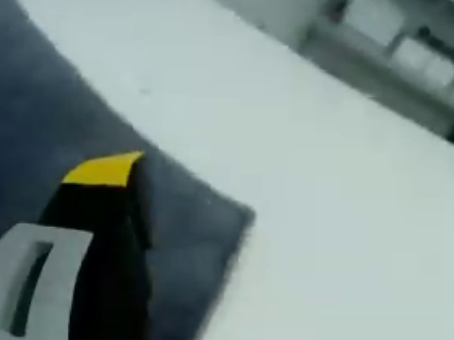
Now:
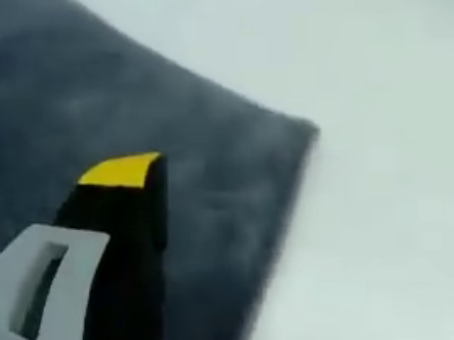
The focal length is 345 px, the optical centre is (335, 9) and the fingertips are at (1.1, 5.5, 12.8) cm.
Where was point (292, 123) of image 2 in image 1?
[233, 205]
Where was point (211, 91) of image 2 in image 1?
[166, 163]
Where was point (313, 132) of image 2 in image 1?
[250, 216]
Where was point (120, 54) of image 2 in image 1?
[93, 111]
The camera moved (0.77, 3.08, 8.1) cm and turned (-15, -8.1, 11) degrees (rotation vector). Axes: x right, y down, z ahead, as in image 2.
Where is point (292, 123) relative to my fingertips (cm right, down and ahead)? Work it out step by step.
Same point in image 1: (233, 205)
Lens distortion: too large to triangulate
Estimated depth ≈ 29.4 cm
Right of the camera ≈ -3.8 cm
Down from the camera ≈ 10.3 cm
Offset = (right, down, depth) − fingertips = (-3.8, 10.3, 29.4) − (1.1, 5.5, 12.8) = (-4.9, 4.8, 16.6) cm
Would closing now pinch that exact spot? no
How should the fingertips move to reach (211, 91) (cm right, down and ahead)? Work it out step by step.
Same point in image 1: (166, 163)
Lens distortion: too large to triangulate
Estimated depth ≈ 29.4 cm
Right of the camera ≈ -11.3 cm
Down from the camera ≈ 7.5 cm
Offset = (right, down, depth) − fingertips = (-11.3, 7.5, 29.4) − (1.1, 5.5, 12.8) = (-12.4, 2.0, 16.6) cm
Would closing now pinch that exact spot? no
